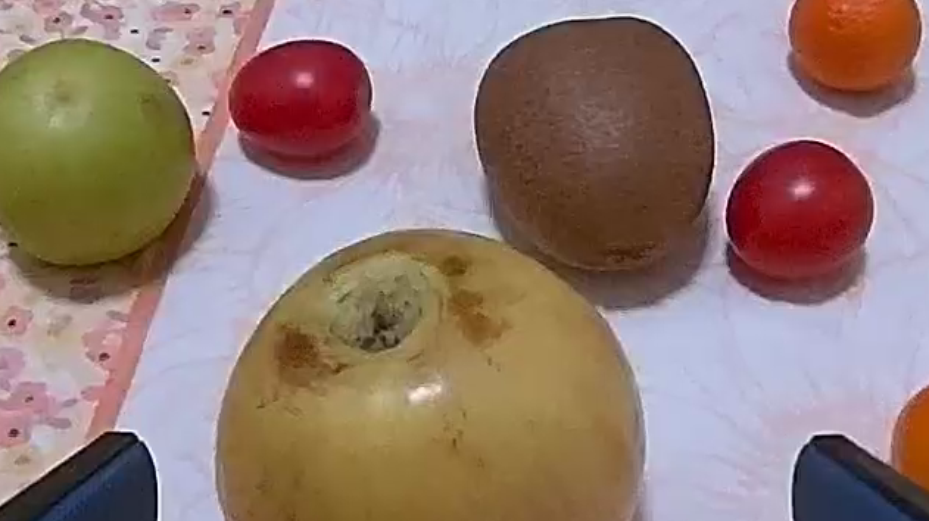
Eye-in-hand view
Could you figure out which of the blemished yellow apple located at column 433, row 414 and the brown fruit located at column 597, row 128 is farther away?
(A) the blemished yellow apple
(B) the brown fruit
(B)
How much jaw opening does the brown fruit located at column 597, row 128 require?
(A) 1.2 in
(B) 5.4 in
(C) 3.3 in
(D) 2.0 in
(D)
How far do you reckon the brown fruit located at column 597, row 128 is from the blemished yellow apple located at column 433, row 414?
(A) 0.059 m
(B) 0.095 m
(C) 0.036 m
(B)
